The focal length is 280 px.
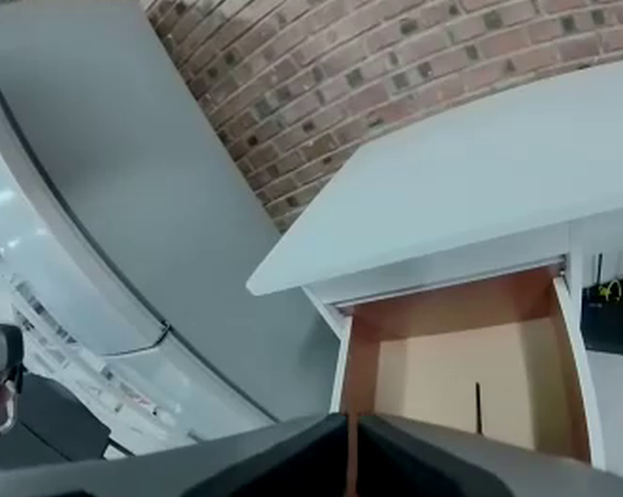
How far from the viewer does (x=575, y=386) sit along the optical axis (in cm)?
20.2

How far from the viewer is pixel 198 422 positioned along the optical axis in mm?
835

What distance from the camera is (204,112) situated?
34.91 inches

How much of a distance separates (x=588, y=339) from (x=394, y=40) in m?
1.000

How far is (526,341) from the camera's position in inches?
12.41

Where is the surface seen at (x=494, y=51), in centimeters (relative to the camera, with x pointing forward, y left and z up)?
(52.7, -41.9, 48.4)

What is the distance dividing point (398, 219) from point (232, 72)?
30.70 inches

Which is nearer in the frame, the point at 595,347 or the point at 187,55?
the point at 595,347

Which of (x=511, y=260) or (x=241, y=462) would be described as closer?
(x=241, y=462)

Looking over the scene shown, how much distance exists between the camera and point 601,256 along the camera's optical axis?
58.2 centimetres

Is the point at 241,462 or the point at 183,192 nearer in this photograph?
the point at 241,462

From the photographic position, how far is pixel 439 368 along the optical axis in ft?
1.228

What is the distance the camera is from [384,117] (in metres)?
0.718

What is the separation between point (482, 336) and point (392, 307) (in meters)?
0.148

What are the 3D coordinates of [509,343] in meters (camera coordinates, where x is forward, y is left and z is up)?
(0.330, -0.277, -0.133)

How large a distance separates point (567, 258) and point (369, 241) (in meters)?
0.213

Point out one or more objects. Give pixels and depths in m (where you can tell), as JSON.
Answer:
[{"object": "black box", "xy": [622, 322]}, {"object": "drawer", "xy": [430, 369], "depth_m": 0.381}, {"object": "screwdriver", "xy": [477, 409], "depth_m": 0.304}]

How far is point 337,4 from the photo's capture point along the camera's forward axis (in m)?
0.597
